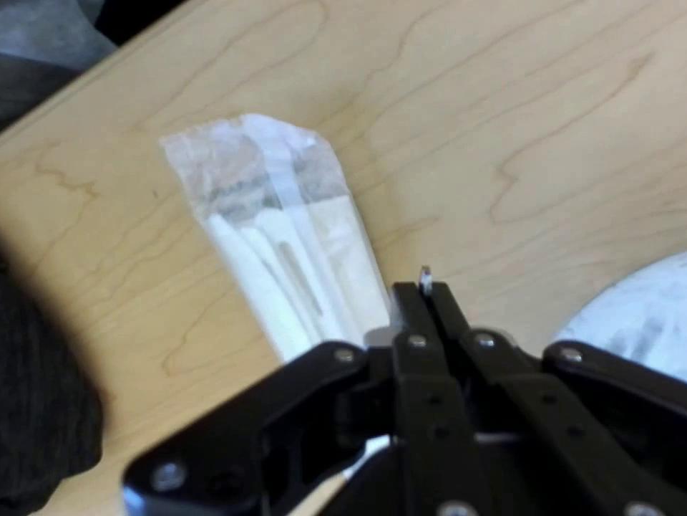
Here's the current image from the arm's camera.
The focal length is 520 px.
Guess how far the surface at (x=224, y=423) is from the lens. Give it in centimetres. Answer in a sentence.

It's 10 cm away.

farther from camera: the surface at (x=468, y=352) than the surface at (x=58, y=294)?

No.

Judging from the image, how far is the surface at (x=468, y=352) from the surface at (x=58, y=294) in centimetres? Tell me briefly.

Estimated: 17 cm.

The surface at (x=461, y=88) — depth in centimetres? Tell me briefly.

Roughly 18 cm.

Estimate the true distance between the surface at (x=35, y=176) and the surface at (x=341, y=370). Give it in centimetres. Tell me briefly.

Estimated: 14 cm.

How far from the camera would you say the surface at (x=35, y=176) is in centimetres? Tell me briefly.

18 cm, roughly.

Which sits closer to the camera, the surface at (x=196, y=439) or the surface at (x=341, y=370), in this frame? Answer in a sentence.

The surface at (x=196, y=439) is closer.

